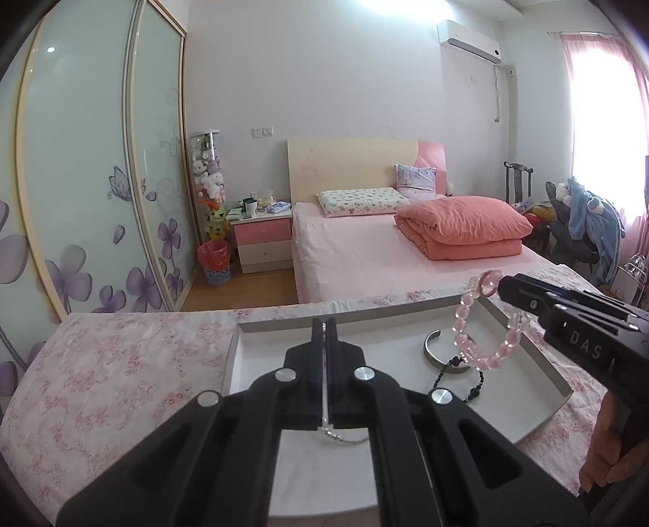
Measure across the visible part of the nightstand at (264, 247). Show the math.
Real span ≈ 46.3 cm
Endpoints: (260, 212), (267, 270)
Apparent span = √((267 − 260)² + (270 − 212)²) = 58 px
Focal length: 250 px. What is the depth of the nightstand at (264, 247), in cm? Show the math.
Distance from the camera = focal length × real span ÷ apparent span = 250 × 46.3 ÷ 58 = 199.6 cm
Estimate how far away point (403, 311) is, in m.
0.29
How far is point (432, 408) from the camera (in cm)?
6.0
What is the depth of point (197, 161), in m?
1.64
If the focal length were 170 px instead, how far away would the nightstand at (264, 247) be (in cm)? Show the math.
Distance from the camera = focal length × real span ÷ apparent span = 170 × 46.3 ÷ 58 = 135.7 cm
